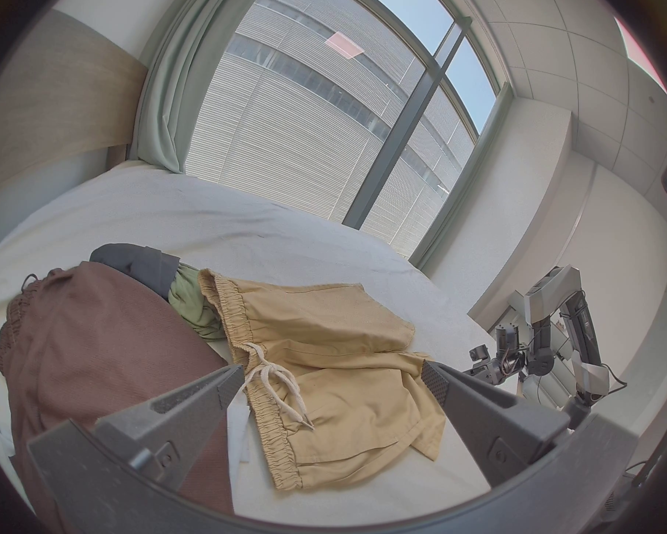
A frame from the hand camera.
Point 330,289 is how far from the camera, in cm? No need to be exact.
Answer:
From the viewpoint of this photo, point 330,289 is 51 cm away.
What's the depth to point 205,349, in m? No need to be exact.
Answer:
Looking through the camera, point 205,349 is about 0.20 m away.
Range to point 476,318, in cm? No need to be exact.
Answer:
From the viewpoint of this photo, point 476,318 is 207 cm away.
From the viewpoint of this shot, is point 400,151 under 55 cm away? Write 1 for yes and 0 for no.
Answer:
0
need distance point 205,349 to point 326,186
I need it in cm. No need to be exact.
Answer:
The vector from point 205,349 to point 326,186 has a length of 140 cm.
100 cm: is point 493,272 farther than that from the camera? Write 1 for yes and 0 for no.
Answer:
1
